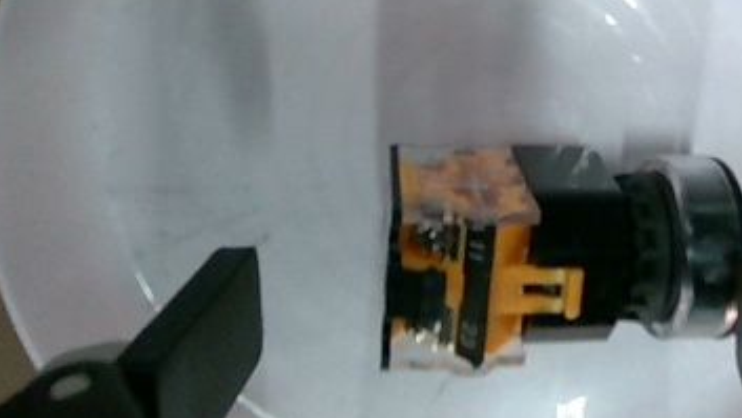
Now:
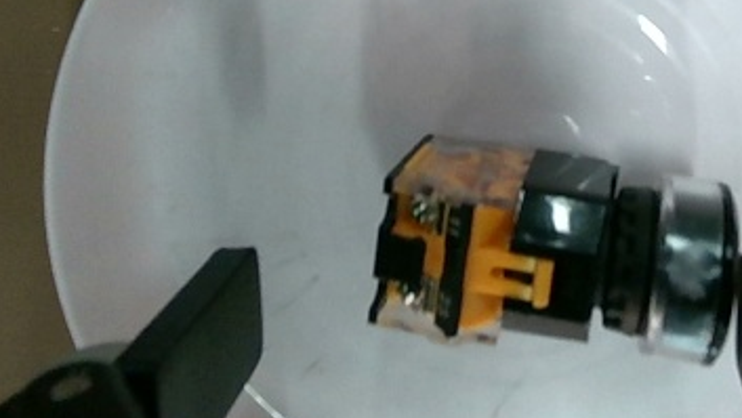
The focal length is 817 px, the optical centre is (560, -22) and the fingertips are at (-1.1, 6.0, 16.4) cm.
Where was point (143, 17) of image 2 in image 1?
out of view
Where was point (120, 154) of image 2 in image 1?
[64, 90]
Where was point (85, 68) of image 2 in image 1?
out of view
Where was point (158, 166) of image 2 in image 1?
[105, 106]
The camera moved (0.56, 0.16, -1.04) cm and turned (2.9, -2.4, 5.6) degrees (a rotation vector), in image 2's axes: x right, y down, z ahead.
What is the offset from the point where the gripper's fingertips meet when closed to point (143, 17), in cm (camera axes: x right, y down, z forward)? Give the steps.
Match in image 1: out of view, so can't triangulate
Depth ≈ 16.4 cm
Right of the camera = (x − centre x) × depth / focal length = (143 − 560) × 16.4 / 817 = -8.4 cm
Down from the camera = (y − centre y) × depth / focal length = (17 − (-22)) × 16.4 / 817 = 0.8 cm
Offset = (right, down, depth) − fingertips = (-8.4, 0.8, 16.4) − (-1.1, 6.0, 16.4) = (-7.3, -5.2, 0.0) cm
Between the fingers? no
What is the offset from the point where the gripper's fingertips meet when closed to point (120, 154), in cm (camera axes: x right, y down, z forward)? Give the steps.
Match in image 1: (64, 90)
Lens distortion: small
Without the rotation = (64, 90) rotated by (-2.9, 2.4, -5.6) degrees = (120, 175)
Parallax in y = 175 − 154 = 21 px
Pixels from centre = 175 − (-22) = 197 px
Depth = (focal length × move down − pixels from centre × move ahead) / parallax = (817 × 0.16 − 197 × (-1.04)) / 21 = (130.72 − (-204.88)) / 21 = 335.6 / 21 = 16.0 cm
Right of the camera = (x − centre x) × depth / focal length = (120 − 560) × 16.0 / 817 = -8.6 cm
Down from the camera = (y − centre y) × depth / focal length = (154 − (-22)) × 16.0 / 817 = 3.4 cm
Offset = (right, down, depth) − fingertips = (-8.6, 3.4, 16.0) − (-1.1, 6.0, 16.4) = (-7.5, -2.6, -0.4) cm
Between the fingers? no
